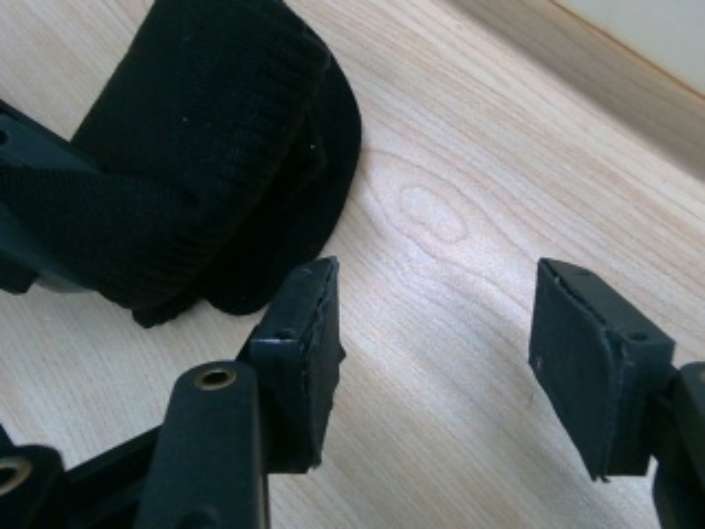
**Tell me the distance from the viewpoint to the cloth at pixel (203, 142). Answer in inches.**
Its depth is about 3.8 inches.

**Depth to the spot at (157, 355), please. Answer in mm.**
That's 144 millimeters.

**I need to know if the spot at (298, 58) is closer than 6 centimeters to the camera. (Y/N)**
N

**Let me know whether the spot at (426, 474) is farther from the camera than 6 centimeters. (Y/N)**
Y

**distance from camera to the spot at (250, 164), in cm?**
Estimated at 9.9 centimeters.

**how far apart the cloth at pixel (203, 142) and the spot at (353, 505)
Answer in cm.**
About 9.3 centimeters, straight-line.

